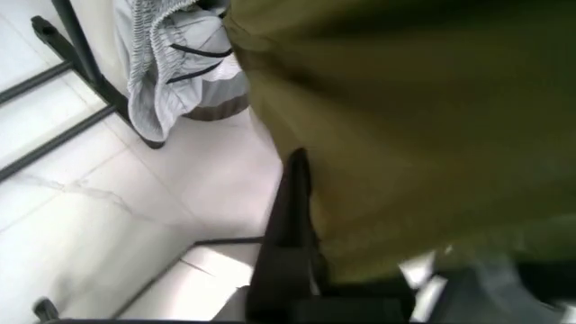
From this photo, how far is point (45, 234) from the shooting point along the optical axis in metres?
0.569

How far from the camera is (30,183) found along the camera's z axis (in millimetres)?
586

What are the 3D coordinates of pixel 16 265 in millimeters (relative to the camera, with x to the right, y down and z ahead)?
(-505, 190, 540)

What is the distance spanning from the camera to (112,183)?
637mm

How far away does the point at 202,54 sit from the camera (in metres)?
0.318

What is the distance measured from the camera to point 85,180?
24.41 inches

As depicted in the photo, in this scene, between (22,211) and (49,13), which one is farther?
(49,13)

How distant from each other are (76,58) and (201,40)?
0.549m

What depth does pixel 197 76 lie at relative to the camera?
355mm

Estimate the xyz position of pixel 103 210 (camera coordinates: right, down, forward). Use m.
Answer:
(-0.390, 0.098, 0.614)

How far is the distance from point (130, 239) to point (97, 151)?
21.3cm

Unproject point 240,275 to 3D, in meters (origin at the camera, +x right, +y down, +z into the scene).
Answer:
(-0.066, 0.163, 0.424)

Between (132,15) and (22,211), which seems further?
(22,211)

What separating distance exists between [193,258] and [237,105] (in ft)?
1.353

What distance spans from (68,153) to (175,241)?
0.301 m

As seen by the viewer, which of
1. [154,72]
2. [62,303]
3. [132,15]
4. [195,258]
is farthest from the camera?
[62,303]

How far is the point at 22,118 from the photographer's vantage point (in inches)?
24.28

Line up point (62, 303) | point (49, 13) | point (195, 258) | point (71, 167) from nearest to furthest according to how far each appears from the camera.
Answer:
point (195, 258)
point (62, 303)
point (71, 167)
point (49, 13)

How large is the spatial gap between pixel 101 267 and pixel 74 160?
0.779 feet

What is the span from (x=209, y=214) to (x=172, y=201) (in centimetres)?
8.9

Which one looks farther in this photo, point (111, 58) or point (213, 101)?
point (111, 58)

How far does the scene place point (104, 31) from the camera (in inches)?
29.21

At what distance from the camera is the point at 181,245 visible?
64.4 cm
